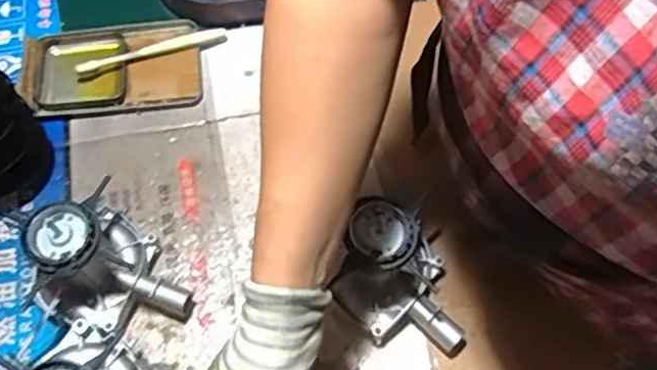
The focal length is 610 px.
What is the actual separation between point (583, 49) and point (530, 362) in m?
0.41

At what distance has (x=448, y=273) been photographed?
1.976ft

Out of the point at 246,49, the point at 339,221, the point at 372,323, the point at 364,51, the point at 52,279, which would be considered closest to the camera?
the point at 364,51

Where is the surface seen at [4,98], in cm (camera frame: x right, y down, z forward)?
(-28.6, -7.6, 52.7)

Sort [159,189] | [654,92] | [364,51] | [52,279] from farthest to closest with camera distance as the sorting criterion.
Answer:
1. [159,189]
2. [52,279]
3. [364,51]
4. [654,92]

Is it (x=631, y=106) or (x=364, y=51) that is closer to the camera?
(x=631, y=106)

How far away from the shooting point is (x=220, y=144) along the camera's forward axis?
665 millimetres

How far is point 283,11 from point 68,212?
287mm

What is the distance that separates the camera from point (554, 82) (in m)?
0.23

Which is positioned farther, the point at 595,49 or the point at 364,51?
the point at 364,51

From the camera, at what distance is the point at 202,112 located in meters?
0.69

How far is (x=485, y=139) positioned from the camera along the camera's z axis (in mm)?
308

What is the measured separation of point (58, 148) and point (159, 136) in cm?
11.1

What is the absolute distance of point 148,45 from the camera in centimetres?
70.5

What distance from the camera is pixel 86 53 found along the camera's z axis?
0.71m

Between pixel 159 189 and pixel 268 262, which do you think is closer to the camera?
pixel 268 262

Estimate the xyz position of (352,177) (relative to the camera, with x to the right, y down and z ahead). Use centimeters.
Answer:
(1.4, -0.5, 38.3)

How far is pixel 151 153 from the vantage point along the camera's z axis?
2.157 feet

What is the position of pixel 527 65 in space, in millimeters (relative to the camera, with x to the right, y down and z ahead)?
(76, -46, 237)

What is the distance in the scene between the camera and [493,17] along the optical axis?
23.5cm

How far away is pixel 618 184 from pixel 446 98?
0.730ft

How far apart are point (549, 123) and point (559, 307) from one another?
0.40 metres

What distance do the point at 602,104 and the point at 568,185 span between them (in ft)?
0.16
